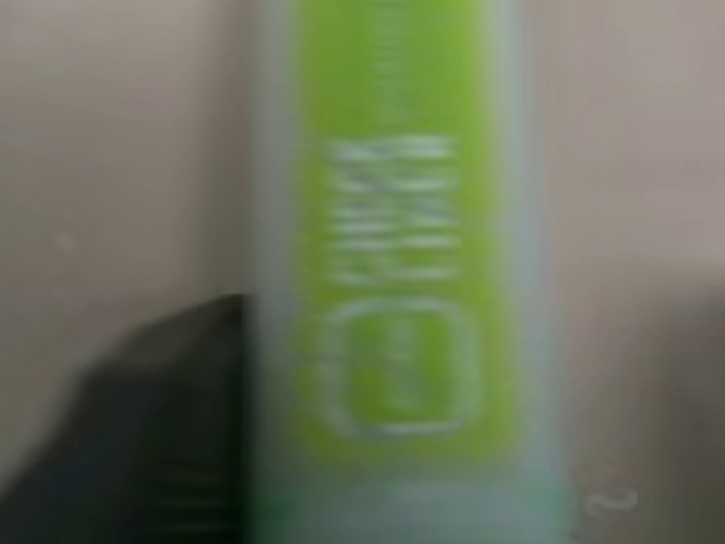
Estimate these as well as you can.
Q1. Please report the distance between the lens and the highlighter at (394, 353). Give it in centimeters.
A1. The highlighter at (394, 353) appears at a camera distance of 8.6 centimeters.

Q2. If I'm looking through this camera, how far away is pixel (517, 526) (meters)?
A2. From the lens, pixel (517, 526) is about 0.080 meters away.

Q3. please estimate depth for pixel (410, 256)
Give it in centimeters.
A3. From the viewpoint of this photo, pixel (410, 256) is 9.0 centimeters away.

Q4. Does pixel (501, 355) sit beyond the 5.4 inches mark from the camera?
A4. no

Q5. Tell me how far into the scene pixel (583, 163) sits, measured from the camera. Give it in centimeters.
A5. Seen from the camera, pixel (583, 163) lies at a depth of 10.4 centimeters.

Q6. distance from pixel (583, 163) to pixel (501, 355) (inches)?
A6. In the real scene, pixel (583, 163) and pixel (501, 355) are separated by 1.1 inches, point to point.

